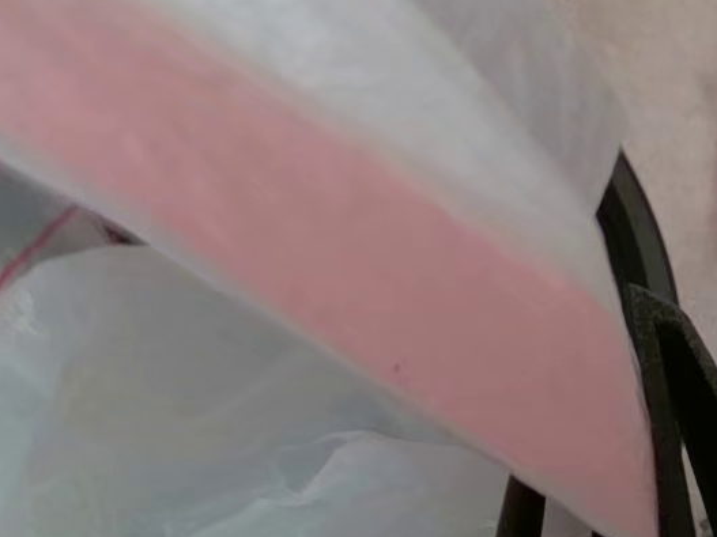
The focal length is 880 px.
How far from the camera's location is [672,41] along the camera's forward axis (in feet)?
1.67

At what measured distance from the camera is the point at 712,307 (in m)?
0.48

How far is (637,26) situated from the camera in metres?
0.52

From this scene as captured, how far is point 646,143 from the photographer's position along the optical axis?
505 millimetres

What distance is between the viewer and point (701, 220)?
488 mm

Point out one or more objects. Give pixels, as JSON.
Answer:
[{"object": "bin", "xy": [640, 242]}]
